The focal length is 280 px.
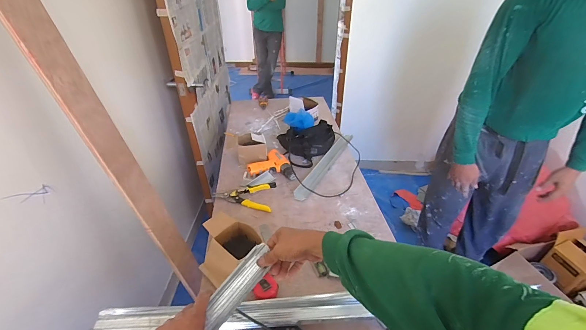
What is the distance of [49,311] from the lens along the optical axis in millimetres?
782

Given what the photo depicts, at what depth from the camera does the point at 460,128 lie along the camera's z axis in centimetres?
95.9

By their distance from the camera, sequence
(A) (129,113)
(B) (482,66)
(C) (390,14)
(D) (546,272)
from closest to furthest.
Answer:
(B) (482,66)
(A) (129,113)
(D) (546,272)
(C) (390,14)

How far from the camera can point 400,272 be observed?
0.329m

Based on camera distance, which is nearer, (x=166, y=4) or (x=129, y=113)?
(x=166, y=4)

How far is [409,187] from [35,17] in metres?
2.153

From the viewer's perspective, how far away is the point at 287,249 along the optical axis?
53.0 cm

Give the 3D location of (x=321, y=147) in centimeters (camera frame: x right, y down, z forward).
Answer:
(12.9, -7.8, 127.7)

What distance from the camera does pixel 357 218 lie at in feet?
3.242

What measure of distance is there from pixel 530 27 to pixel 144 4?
51.81 inches

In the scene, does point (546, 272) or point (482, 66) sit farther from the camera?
point (546, 272)

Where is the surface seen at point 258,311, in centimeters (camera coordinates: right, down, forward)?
(-8.3, 35.2, 68.7)

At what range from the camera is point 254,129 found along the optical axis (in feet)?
4.809

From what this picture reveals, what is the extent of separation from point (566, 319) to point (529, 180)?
1.150 m

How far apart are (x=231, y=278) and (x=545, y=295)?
0.468 meters

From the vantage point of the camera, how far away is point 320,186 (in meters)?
1.089

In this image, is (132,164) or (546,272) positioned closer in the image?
(132,164)

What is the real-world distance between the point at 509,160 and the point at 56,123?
4.764 ft

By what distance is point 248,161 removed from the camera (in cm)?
119.1

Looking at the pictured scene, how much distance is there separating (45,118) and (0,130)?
122mm

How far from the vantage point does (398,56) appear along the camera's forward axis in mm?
1899

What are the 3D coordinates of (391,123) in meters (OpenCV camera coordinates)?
(0.756, -0.320, 2.178)

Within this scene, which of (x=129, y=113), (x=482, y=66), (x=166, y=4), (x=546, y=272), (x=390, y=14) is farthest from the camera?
(x=390, y=14)
